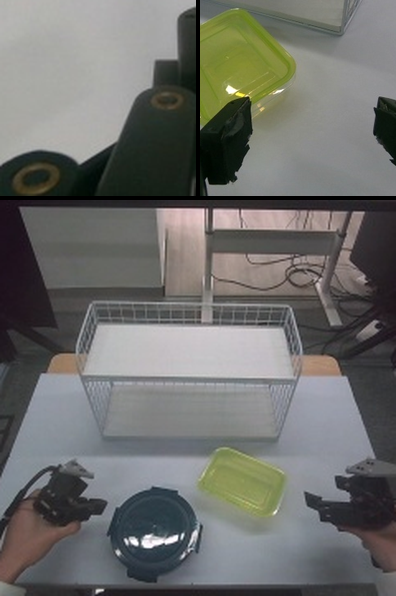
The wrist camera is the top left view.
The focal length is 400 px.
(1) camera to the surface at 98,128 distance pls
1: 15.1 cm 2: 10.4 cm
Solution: 1
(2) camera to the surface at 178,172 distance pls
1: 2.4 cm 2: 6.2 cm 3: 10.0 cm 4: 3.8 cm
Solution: 2
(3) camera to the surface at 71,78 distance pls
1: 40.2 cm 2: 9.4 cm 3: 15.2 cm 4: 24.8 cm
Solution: 3
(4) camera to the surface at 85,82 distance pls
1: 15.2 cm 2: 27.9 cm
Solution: 1
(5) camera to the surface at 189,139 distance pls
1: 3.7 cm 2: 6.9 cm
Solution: 2
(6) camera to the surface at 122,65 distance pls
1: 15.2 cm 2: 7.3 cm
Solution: 1
